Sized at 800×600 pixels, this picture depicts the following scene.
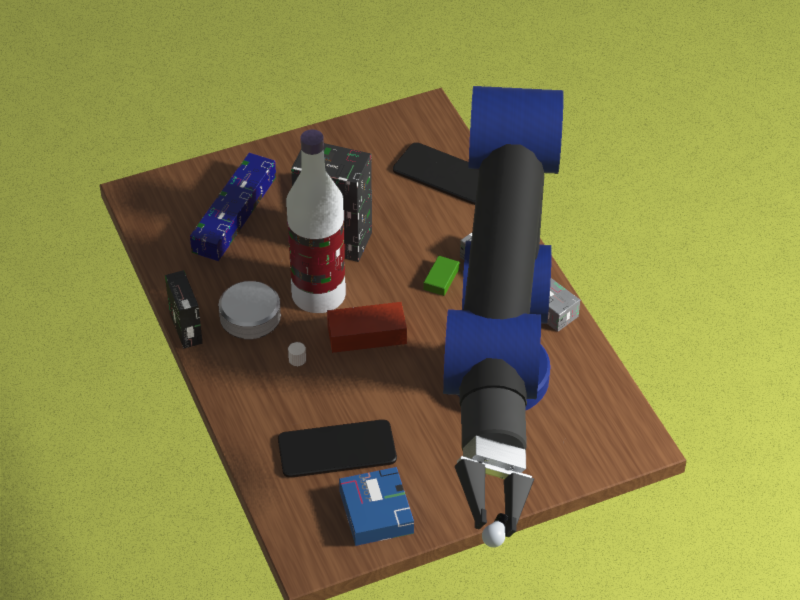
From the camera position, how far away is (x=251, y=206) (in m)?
2.798

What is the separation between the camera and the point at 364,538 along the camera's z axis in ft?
7.891

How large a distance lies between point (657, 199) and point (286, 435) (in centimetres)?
179.7

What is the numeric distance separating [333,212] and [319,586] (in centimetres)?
50.4

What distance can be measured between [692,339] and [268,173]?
1.326 metres

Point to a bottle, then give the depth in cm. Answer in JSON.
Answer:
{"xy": [316, 232], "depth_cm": 255.6}

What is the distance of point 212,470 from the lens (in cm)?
363.2

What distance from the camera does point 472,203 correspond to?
2.819 meters

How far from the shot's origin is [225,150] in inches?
114.09

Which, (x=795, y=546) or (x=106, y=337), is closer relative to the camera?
(x=795, y=546)

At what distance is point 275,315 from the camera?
2.634 meters

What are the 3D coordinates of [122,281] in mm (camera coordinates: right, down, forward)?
(-576, -38, 3959)

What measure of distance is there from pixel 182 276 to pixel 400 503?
45.8 centimetres

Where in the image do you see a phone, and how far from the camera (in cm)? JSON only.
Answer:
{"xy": [336, 448], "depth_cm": 250.7}

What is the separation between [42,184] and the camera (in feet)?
13.617

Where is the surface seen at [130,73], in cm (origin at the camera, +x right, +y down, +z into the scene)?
(-62.1, -52.2, 439.5)

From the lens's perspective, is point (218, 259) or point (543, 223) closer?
point (218, 259)

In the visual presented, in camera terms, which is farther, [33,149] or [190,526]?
[33,149]

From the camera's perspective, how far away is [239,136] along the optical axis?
4.254 metres
